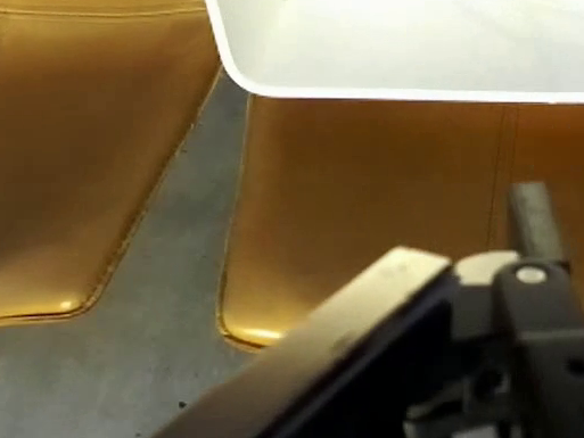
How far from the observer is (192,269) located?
75.0 centimetres

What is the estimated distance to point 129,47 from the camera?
667 mm

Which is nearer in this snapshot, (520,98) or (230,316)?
(520,98)

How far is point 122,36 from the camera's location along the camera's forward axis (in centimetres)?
67.3

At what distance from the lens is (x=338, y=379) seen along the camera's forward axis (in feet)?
0.347

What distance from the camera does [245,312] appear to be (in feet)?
1.782

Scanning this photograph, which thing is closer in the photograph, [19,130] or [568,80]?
[568,80]

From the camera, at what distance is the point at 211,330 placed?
27.51 inches

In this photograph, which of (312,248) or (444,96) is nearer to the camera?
(444,96)

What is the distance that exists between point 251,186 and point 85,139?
0.121 metres

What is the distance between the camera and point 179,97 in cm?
61.8

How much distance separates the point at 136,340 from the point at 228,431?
0.620 metres

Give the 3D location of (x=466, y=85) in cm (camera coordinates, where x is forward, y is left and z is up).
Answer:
(48.9, -10.3, 8.0)

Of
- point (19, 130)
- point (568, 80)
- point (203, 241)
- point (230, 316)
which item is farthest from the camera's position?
point (203, 241)

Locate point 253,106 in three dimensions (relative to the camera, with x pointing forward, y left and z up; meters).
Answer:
(0.629, 0.027, 0.083)

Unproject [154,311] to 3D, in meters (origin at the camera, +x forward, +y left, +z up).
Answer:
(0.722, 0.108, -0.074)

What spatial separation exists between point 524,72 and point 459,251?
13.2 centimetres

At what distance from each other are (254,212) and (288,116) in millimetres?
82

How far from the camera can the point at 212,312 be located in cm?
71.3

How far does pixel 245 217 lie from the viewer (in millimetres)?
581

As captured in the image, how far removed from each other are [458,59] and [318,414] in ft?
1.429

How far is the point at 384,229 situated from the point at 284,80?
0.401 ft

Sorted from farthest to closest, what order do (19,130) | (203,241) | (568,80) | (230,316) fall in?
(203,241), (19,130), (230,316), (568,80)
